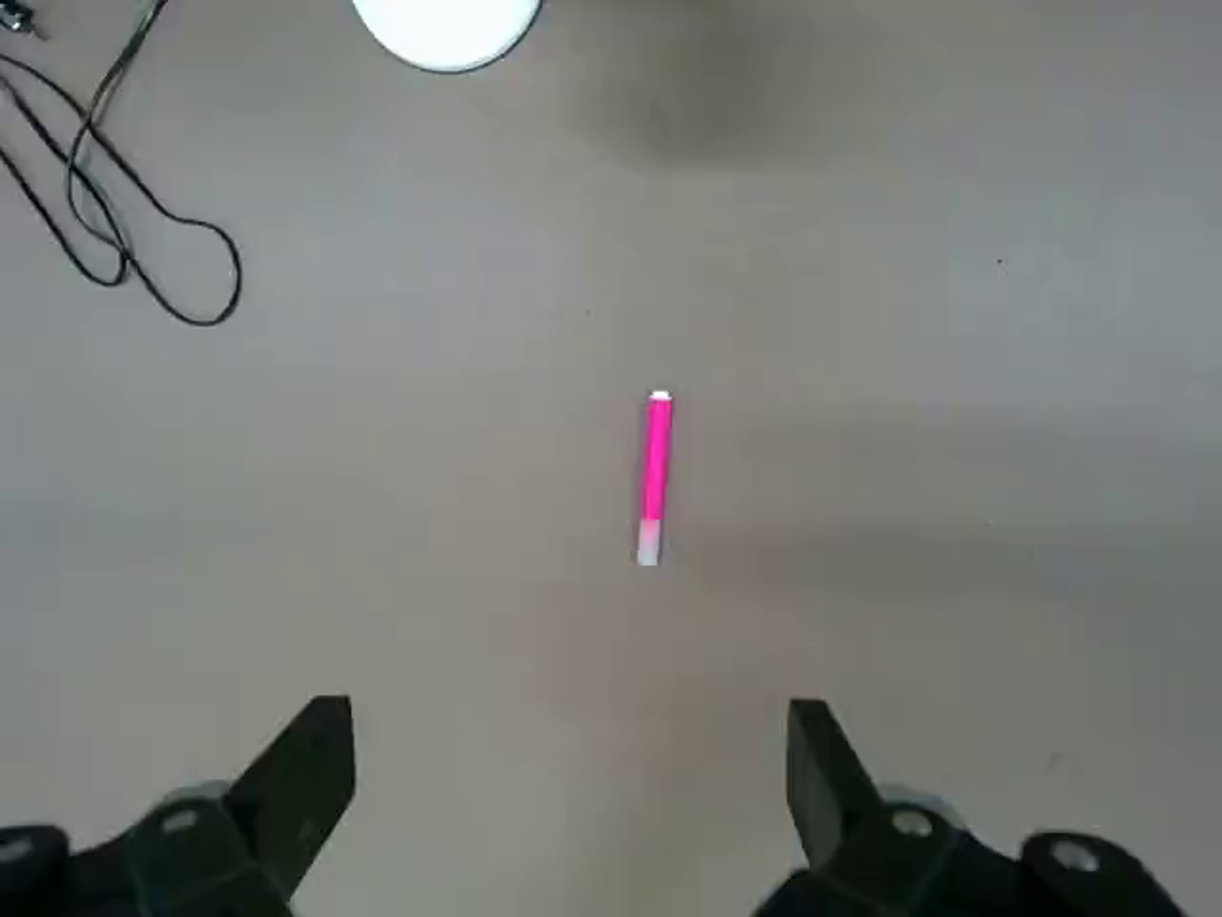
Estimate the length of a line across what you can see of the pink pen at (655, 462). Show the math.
Real size: about 13.2 cm
Edge pixels: (647, 564), (661, 392)
Apparent size = sqrt((661 - 647)^2 + (564 - 392)^2) = 173 px
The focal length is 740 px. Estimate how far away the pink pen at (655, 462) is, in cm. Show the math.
Distance = focal length * real size / apparent size = 740 * 13.2 / 173 = 56.5 cm
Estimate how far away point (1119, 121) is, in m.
0.52
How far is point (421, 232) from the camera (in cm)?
54.7
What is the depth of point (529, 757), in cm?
61.3
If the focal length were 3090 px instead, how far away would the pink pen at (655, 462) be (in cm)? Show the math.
Distance = focal length * real size / apparent size = 3090 * 13.2 / 173 = 235.8 cm
